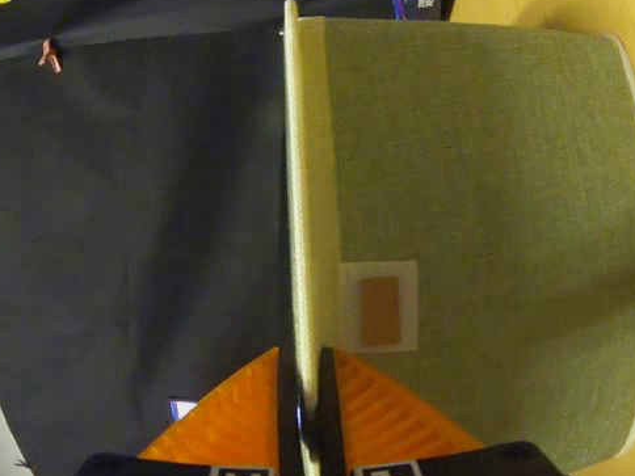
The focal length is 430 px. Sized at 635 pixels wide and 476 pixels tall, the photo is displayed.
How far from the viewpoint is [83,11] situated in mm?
902

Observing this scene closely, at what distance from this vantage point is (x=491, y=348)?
16.3 cm

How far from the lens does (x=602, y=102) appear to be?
169 mm

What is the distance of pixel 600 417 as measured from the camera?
0.539 ft

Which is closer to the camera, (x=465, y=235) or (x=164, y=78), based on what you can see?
(x=465, y=235)

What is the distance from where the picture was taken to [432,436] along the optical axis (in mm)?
92

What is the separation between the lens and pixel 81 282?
40.55 inches

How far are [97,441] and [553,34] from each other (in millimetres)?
1422

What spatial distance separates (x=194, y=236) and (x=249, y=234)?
0.450 ft

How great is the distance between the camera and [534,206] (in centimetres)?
16.5

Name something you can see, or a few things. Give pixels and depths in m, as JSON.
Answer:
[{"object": "green storage box", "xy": [491, 211], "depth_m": 0.165}]

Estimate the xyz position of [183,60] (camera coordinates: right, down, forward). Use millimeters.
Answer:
(-354, -520, 992)

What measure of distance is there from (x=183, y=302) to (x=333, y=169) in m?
0.919

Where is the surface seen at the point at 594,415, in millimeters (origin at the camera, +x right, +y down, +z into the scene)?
(136, 108, 164)

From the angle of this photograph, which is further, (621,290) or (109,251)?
(109,251)

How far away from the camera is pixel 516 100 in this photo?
0.548 ft

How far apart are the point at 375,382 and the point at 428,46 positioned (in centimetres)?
15.5

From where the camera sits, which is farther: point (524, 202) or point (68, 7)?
point (68, 7)
